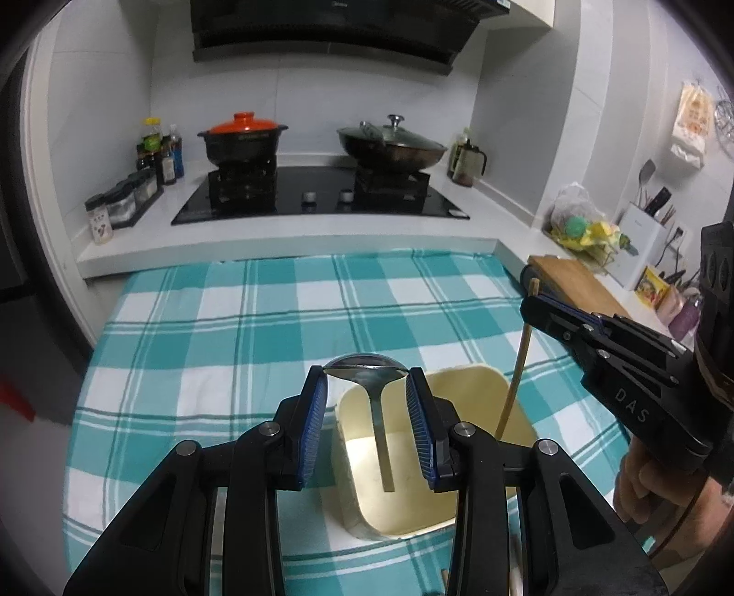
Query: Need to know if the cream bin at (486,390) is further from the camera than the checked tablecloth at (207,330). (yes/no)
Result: No.
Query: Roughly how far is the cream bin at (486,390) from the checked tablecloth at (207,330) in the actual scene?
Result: 15.3 in.
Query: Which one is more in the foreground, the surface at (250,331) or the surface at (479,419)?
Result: The surface at (479,419).
